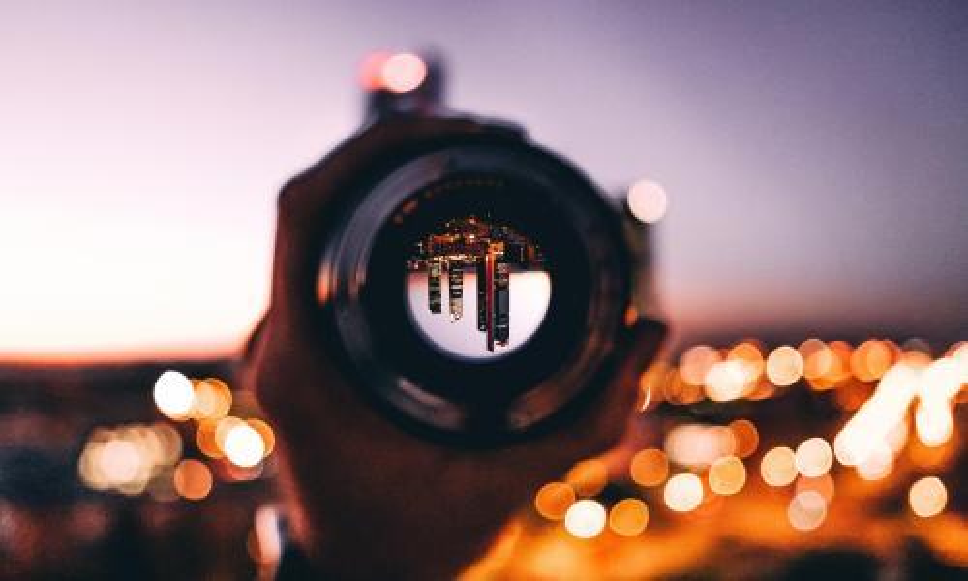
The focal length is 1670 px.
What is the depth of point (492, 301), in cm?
40.6
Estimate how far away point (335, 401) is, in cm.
39.7
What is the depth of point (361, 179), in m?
0.39
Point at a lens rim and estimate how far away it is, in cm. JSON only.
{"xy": [525, 392], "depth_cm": 39.9}
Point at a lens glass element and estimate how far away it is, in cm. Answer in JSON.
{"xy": [477, 287], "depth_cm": 40.8}
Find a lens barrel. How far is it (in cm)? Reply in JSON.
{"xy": [477, 289], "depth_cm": 40.8}
